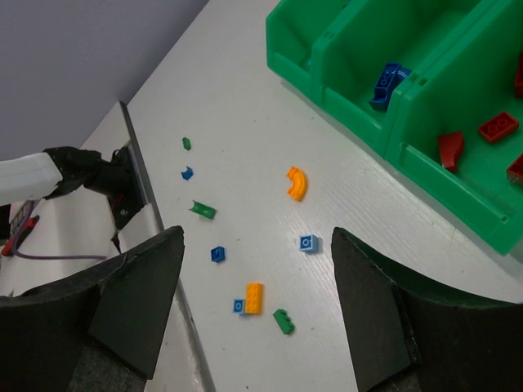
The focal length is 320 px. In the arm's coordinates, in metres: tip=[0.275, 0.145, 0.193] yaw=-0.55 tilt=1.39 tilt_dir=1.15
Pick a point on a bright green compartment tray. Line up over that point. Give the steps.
Bright green compartment tray: at (441, 183)
Going straight down, the gripper lands at: (385, 292)
Error right in the picture ≈ 0.068 m
Error up in the picture ≈ 0.069 m
Picture right, in the arm's axes = (cos(yaw), sin(yaw)) = (cos(-0.55), sin(-0.55)) = (0.853, -0.523)
Picture up, in the arm's axes = (-sin(yaw), cos(yaw)) = (0.523, 0.853)
Move = error right · picture right + error up · picture up = 0.068 · (0.853, -0.523) + 0.069 · (0.523, 0.853) = (0.094, 0.023) m
Goal = tip + move = (0.275, 0.145) + (0.094, 0.023) = (0.369, 0.168) m
Length of the move = √(0.094² + 0.023²) = 0.097 m
Already lined up (within 0.02 m)? 0.097 ≥ 0.02, so no
